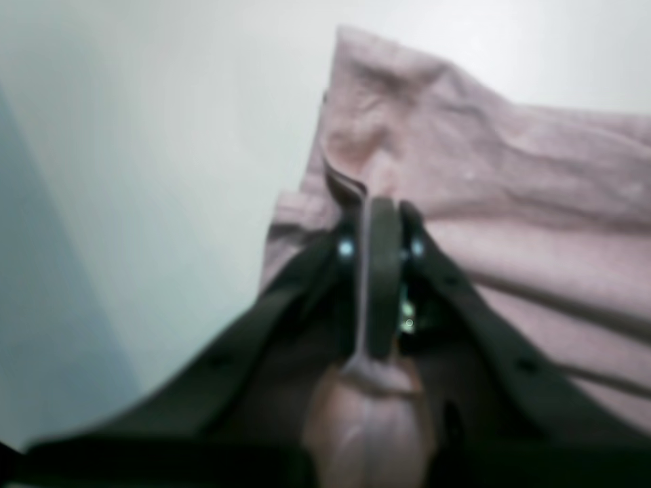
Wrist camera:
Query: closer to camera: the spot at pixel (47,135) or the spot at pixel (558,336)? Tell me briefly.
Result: The spot at pixel (558,336), by the look of it.
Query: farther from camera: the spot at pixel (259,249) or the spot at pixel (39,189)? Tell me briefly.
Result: The spot at pixel (39,189) is more distant.
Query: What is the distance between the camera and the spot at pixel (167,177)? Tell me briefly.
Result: 16.1 cm.
